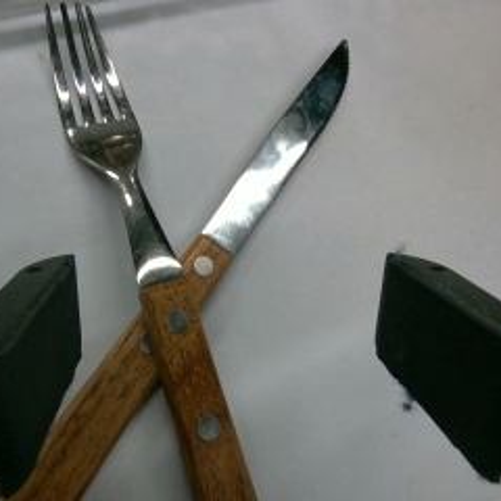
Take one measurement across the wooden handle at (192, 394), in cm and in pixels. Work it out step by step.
Physical size ≈ 1.4 cm
Endpoints: (168, 402), (220, 386)
Apparent size = √((220 - 168)² + (402 - 386)²) = 54 px
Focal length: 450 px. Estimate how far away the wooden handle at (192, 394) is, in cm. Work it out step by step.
Distance from the camera = focal length × physical size / apparent size = 450 × 1.4 / 54 = 11.7 cm
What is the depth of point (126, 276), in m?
0.137
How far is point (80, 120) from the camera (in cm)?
15.1
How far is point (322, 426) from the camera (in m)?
0.133
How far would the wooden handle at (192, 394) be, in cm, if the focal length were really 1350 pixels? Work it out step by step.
Distance from the camera = focal length × physical size / apparent size = 1350 × 1.4 / 54 = 35.0 cm
